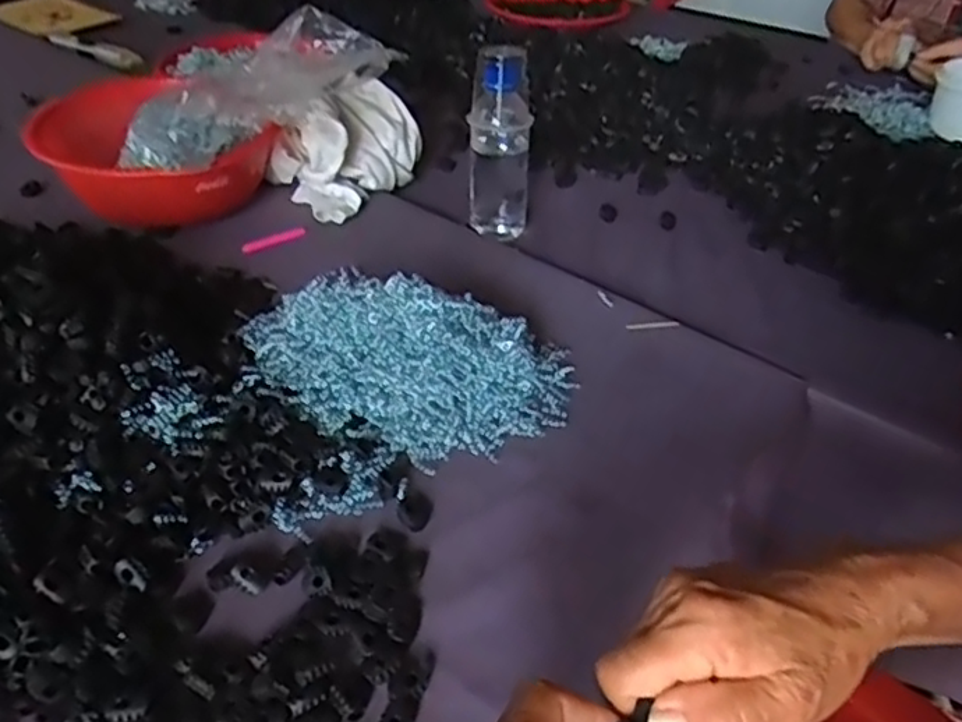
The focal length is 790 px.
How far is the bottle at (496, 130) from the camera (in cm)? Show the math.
Opposite edges: (505, 44), (491, 235)
Actual span ≈ 18.9 cm
Span in pixels = √((505 − 491)² + (235 − 44)²) = 192 px
Distance = focal length × actual span ÷ span in pixels = 790 × 18.9 ÷ 192 = 77.8 cm
